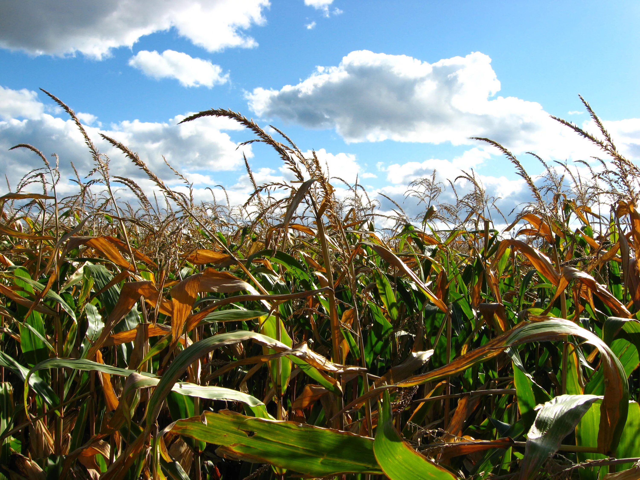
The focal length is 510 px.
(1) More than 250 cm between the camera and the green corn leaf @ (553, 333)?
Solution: no
